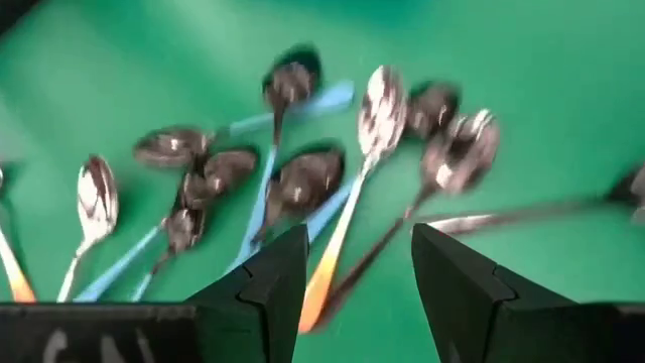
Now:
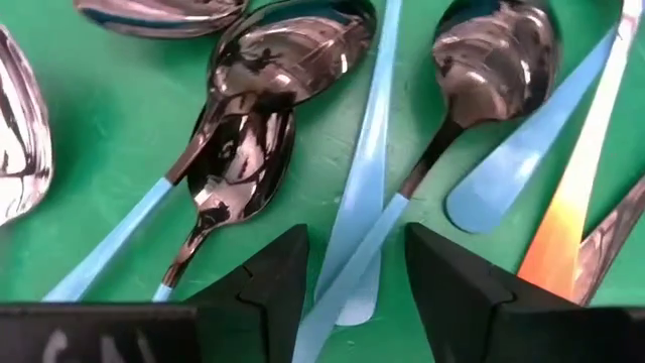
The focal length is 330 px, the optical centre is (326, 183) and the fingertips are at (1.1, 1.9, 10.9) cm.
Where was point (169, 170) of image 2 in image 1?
[161, 225]
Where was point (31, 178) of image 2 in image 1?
[107, 222]
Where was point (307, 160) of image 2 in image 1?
[225, 222]
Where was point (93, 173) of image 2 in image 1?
[134, 221]
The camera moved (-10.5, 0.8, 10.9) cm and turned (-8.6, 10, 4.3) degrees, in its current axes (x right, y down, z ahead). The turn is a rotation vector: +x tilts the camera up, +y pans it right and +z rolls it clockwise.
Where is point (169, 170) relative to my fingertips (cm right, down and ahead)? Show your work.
Match in image 1: (161, 225)
Lens distortion: small
Without the rotation = (161, 225) rotated by (8.6, -10, -4.3) degrees = (86, 193)
Shift in x = 86 - 169 = -83 px
Pixels from centre = 86 - 326 = -240 px
Depth = (focal length * move right - pixels from centre * move ahead) / shift = (330 * (-10.5) - (-240) * 10.9) / (-83) = (-3465 - (-2616)) / (-83) = -849 / (-83) = 10.2 cm
Right of the camera = (x - centre x) * depth / focal length = (169 - 326) * 10.2 / 330 = -4.9 cm
Down from the camera = (y - centre y) * depth / focal length = (170 - 183) * 10.2 / 330 = -0.4 cm
From the fingertips = (right, down, depth) - fingertips = (-4.9, -0.4, 10.2) - (1.1, 1.9, 10.9) = (-6.0, -2.3, -0.7) cm
Between the fingers? no
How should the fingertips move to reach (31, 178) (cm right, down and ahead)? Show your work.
Match in image 1: (107, 222)
Lens distortion: small, but the point shifts too little to triangulate reliably
Depth ≈ 10.4 cm
Right of the camera = (x - centre x) * depth / focal length = (31 - 326) * 10.4 / 330 = -9.3 cm
Down from the camera = (y - centre y) * depth / focal length = (178 - 183) * 10.4 / 330 = -0.2 cm
From the fingertips = (right, down, depth) - fingertips = (-9.3, -0.2, 10.4) - (1.1, 1.9, 10.9) = (-10.4, -2.1, -0.5) cm
Between the fingers? no
